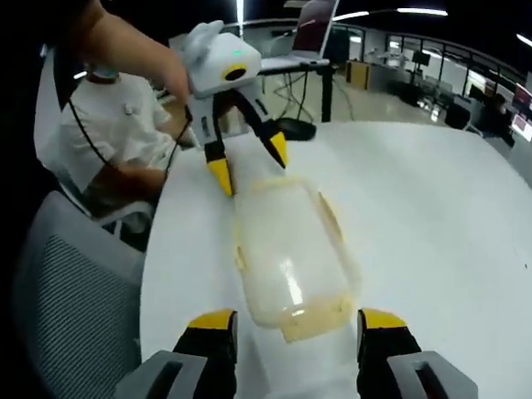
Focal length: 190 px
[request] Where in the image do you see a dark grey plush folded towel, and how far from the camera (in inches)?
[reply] The camera can't see the dark grey plush folded towel from here.
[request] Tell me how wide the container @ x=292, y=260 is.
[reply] Somewhere near 4.7 inches.
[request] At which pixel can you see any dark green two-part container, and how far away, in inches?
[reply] The camera can't see the dark green two-part container from here.
